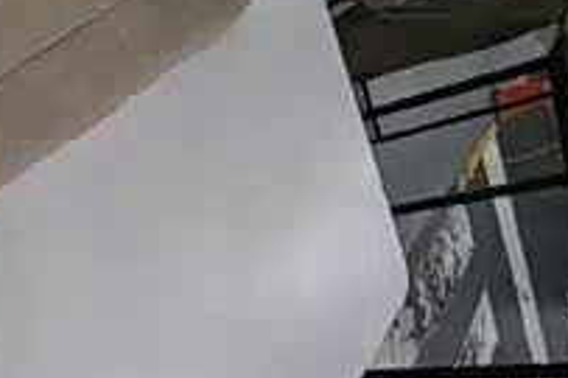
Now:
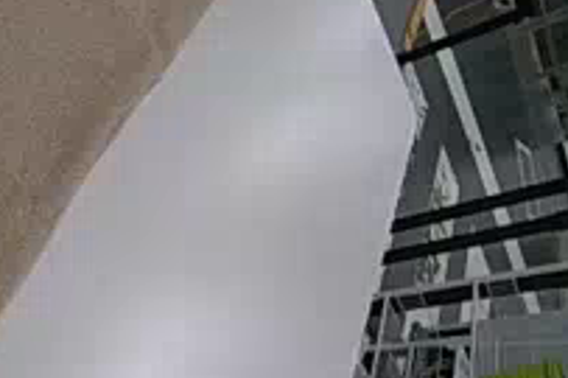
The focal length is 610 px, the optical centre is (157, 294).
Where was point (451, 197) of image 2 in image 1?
[487, 347]
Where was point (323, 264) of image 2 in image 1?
out of view
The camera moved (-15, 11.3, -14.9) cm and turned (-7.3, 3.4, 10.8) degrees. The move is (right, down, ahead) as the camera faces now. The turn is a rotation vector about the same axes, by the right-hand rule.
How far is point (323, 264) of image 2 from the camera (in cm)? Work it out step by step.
Match in image 1: out of view, so can't triangulate
Depth by eye ≈ 63.7 cm
